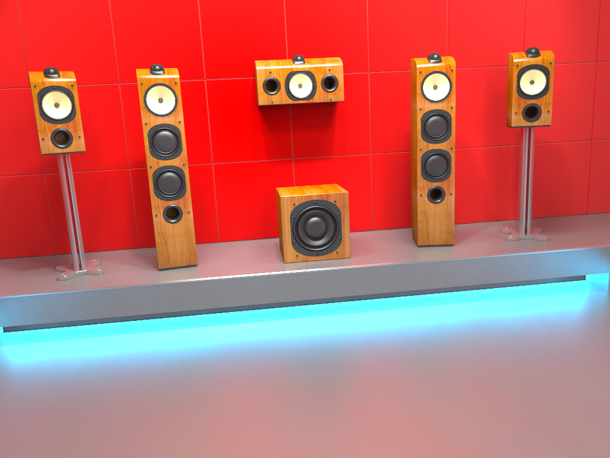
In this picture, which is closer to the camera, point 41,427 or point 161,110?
point 41,427

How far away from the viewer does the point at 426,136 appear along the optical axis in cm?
308

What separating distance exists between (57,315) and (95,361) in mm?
372

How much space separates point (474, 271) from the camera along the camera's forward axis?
2753 mm

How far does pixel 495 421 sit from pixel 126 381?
1409 millimetres

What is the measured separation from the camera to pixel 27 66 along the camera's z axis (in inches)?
119

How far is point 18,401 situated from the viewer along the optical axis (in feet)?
6.64

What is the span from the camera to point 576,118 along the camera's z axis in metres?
3.48

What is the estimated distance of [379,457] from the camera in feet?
5.22

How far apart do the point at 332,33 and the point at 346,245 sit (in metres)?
1.32

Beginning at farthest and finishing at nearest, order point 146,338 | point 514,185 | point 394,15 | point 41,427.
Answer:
point 514,185
point 394,15
point 146,338
point 41,427

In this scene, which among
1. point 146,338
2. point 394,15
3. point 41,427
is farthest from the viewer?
point 394,15

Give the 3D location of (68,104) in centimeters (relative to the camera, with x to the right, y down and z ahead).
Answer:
(-117, -61, 261)

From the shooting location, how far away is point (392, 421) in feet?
5.79

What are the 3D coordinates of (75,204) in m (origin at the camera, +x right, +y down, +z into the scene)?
(-1.19, -0.13, 2.73)

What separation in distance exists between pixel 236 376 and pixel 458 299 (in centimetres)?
133

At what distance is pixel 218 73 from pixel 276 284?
1365mm

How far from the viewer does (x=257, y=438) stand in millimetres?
1713

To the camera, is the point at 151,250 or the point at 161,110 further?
the point at 151,250

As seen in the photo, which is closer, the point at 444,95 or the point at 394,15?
the point at 444,95

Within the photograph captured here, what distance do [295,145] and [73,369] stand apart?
179cm

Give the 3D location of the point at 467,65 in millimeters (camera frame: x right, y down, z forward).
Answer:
(1024, -1028, 3322)

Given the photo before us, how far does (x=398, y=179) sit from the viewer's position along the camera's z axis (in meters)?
3.42
